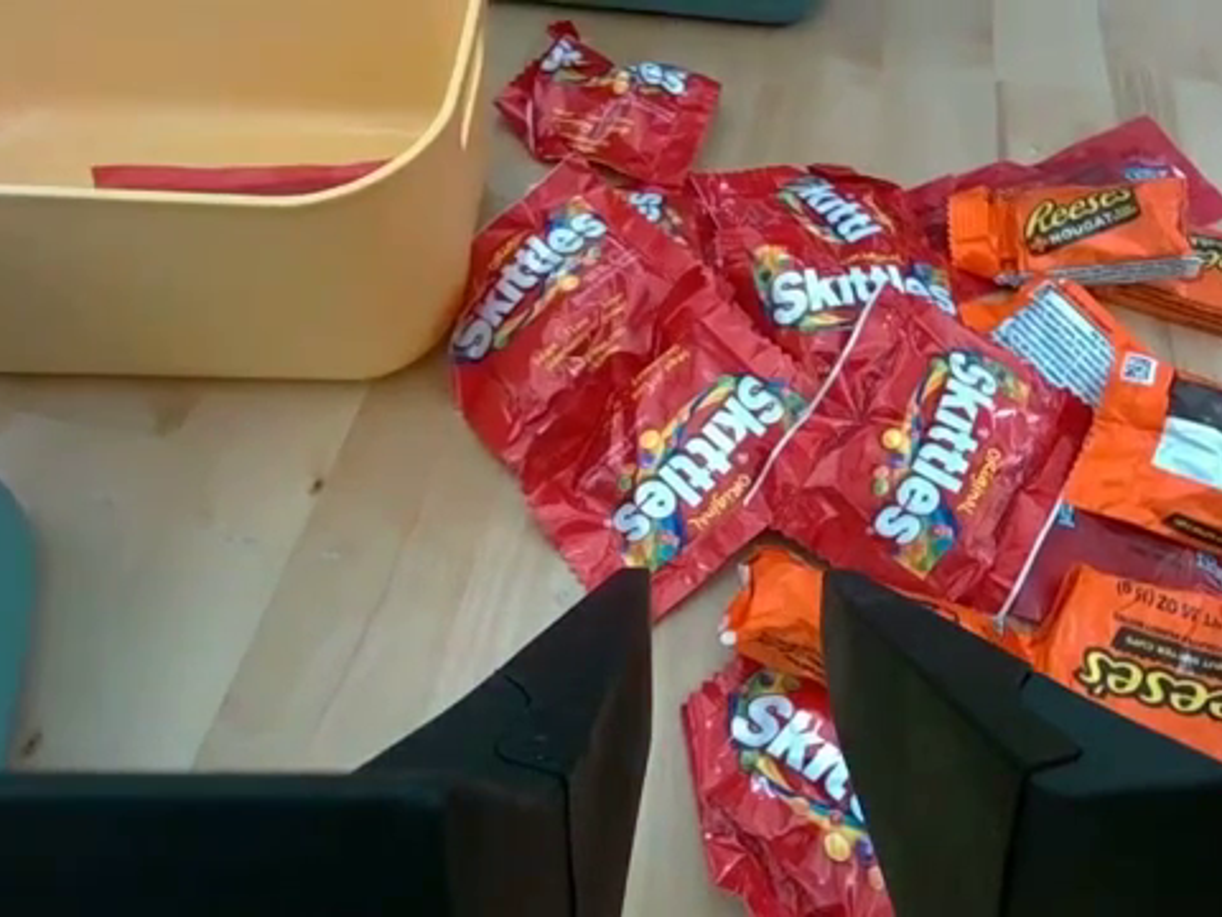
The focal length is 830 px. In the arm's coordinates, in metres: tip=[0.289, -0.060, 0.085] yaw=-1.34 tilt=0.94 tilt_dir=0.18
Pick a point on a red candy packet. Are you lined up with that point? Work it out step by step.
Red candy packet: pixel (777, 803)
Going straight down, the gripper lands at: (694, 773)
Offset right in the image ≈ 0.017 m
Offset up in the image ≈ -0.007 m
Image right, in the arm's axes = (cos(yaw), sin(yaw)) = (cos(-1.34), sin(-1.34)) = (0.229, -0.973)
Image up, in the arm's axes = (-sin(yaw), cos(yaw)) = (0.973, 0.229)
Move = offset right * image right + offset up * image up = 0.017 * (0.229, -0.973) + (-0.007) * (0.973, 0.229) = (-0.003, -0.018) m
Target = tip + move = (0.289, -0.060) + (-0.003, -0.018) = (0.286, -0.078) m
Length of the move = sqrt((-0.003)^2 + (-0.018)^2) = 0.018 m
Lined up (within 0.02 m)? 0.018 < 0.02, so yes
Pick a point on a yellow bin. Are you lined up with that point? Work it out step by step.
Yellow bin: pixel (24, 271)
Going straight down, the gripper lands at: (694, 773)
Offset right in the image ≈ -0.155 m
Offset up in the image ≈ 0.095 m
Image right, in the arm's axes = (cos(yaw), sin(yaw)) = (cos(-1.34), sin(-1.34)) = (0.229, -0.973)
Image up, in the arm's axes = (-sin(yaw), cos(yaw)) = (0.973, 0.229)
Move = offset right * image right + offset up * image up = -0.155 * (0.229, -0.973) + 0.095 * (0.973, 0.229) = (0.057, 0.173) m
Target = tip + move = (0.289, -0.060) + (0.057, 0.173) = (0.346, 0.113) m
Length of the move = sqrt(0.057^2 + 0.173^2) = 0.182 m
Lined up (within 0.02 m)? 0.182 >= 0.02, so no
